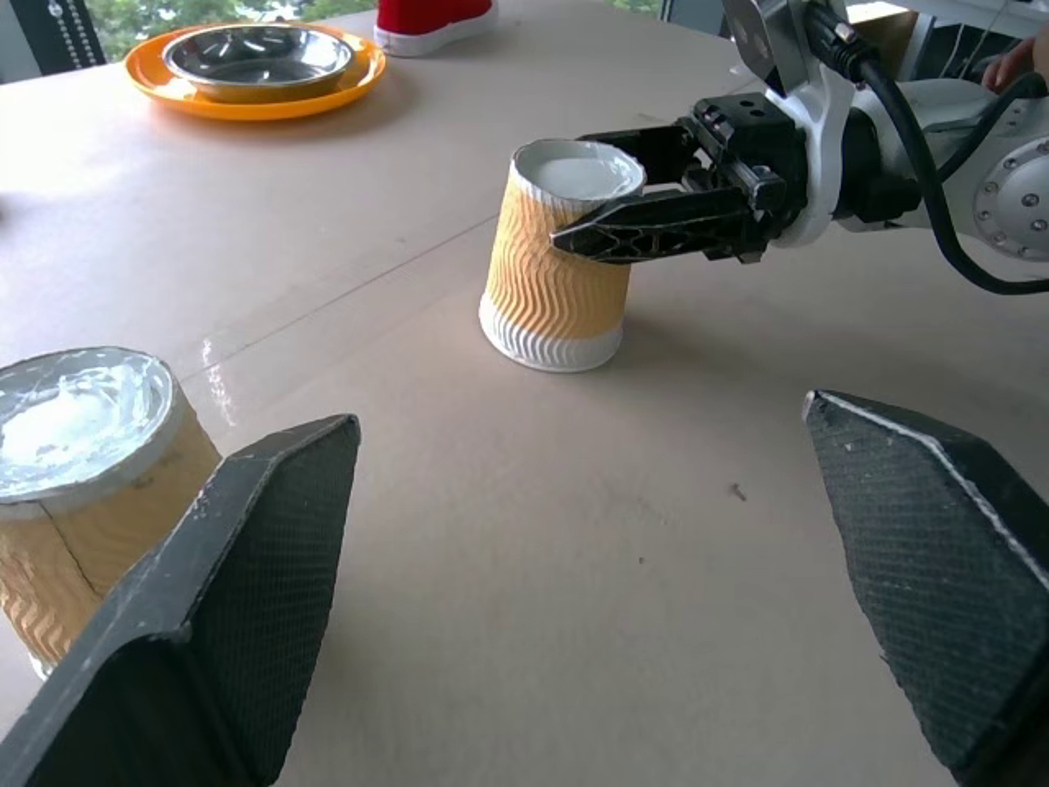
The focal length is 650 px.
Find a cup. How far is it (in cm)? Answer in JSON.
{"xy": [551, 304], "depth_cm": 28.5}
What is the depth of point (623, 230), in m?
0.26
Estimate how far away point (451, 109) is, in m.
0.52
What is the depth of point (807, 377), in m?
0.31
